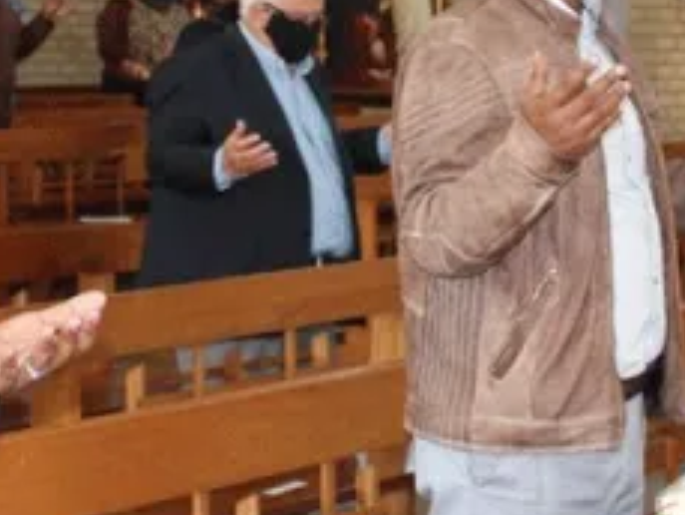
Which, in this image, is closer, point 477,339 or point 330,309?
point 477,339

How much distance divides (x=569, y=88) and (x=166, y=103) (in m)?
3.70

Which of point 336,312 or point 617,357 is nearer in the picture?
point 617,357

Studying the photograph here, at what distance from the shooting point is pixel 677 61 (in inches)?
744

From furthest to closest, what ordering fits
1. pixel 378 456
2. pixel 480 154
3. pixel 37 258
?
1. pixel 37 258
2. pixel 378 456
3. pixel 480 154

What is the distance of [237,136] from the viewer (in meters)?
6.79

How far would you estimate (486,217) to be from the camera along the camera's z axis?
3.87 m

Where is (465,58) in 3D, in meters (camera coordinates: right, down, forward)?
(0.19, -0.30, 4.14)

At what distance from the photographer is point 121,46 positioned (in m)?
15.4

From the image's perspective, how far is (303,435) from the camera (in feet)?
16.7

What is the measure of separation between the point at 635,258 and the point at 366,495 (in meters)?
1.80

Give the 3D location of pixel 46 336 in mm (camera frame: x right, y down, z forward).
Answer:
(-319, 85, 2909)

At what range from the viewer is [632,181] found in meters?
4.26

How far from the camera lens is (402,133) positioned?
4.18 metres

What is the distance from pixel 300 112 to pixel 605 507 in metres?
3.23

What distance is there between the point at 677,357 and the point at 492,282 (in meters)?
0.38

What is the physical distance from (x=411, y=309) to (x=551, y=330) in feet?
0.86

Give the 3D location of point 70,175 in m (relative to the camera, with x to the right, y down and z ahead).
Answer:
(-1.27, -0.38, 12.61)

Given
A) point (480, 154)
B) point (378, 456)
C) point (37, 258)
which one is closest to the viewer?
point (480, 154)

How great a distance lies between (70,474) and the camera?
170 inches

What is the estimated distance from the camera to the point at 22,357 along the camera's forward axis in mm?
2920

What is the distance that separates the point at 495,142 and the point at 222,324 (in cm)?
268

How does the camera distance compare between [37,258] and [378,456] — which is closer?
[378,456]
